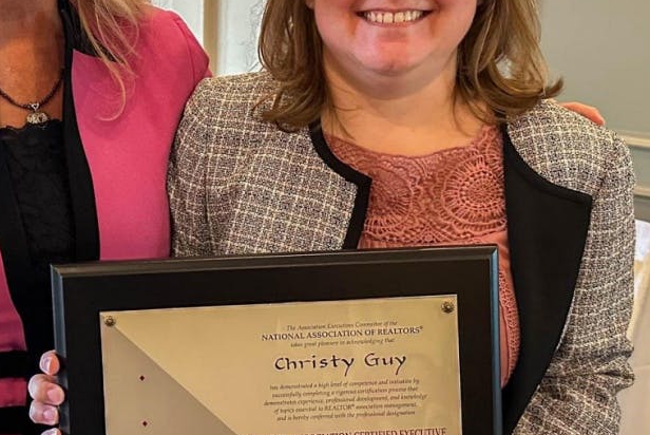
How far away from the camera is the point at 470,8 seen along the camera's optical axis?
103 centimetres

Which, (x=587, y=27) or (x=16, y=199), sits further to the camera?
(x=587, y=27)

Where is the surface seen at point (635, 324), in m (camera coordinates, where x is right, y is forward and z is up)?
(0.66, 2.09, -0.23)

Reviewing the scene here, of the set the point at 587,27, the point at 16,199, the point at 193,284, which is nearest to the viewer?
the point at 193,284

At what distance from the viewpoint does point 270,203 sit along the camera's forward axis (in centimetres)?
107

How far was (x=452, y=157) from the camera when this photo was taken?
3.58 ft

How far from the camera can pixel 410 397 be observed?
964 mm

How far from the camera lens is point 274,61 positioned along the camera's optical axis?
114 cm

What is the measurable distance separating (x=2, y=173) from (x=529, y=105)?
0.65 meters

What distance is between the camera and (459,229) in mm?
1073

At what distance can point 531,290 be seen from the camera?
42.2 inches

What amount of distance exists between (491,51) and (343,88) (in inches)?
7.3

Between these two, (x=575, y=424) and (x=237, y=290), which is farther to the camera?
(x=575, y=424)

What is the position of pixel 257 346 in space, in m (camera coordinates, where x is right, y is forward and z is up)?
(-0.07, 0.92, -0.13)

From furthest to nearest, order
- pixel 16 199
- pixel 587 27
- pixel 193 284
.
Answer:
pixel 587 27 → pixel 16 199 → pixel 193 284

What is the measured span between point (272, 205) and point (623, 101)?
2001mm

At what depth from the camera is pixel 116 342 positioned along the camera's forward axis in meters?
0.89

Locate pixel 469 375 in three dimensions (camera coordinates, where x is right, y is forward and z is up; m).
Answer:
(0.14, 0.97, -0.16)

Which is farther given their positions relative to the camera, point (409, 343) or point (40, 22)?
point (40, 22)

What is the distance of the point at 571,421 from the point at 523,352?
108 millimetres

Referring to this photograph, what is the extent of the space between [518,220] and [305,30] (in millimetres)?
342

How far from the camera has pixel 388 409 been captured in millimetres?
958

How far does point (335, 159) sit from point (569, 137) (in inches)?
10.7
